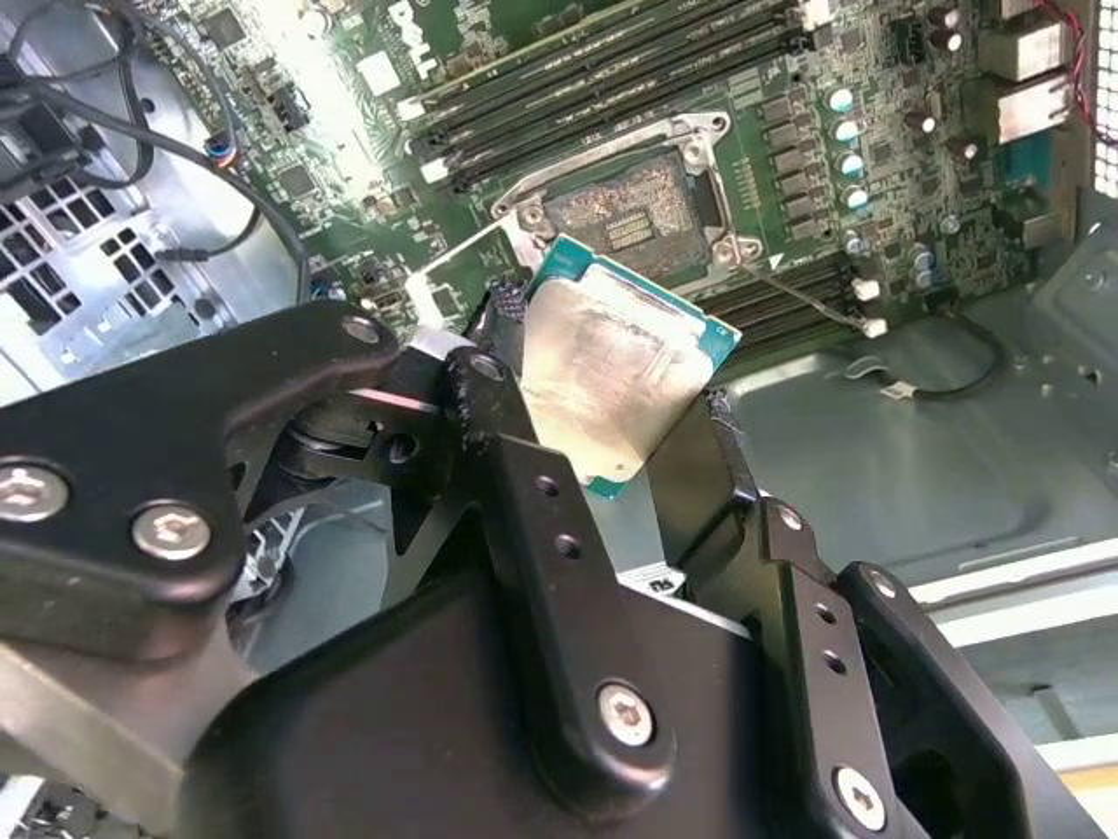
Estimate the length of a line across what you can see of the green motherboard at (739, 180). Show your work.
Real size ≈ 32.3 cm
Edge pixels: (254, 180), (1045, 180)
Size in the image = 1045 - 254 = 791 px
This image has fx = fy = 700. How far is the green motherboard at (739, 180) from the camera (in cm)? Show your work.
Distance = focal length × real size / size in the image = 700 × 32.3 / 791 = 28.6 cm
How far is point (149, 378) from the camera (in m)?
0.07
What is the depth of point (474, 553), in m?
0.09
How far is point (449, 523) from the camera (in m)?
0.09
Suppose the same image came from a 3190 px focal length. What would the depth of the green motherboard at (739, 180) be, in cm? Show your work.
Distance = focal length × real size / size in the image = 3190 × 32.3 / 791 = 130.3 cm
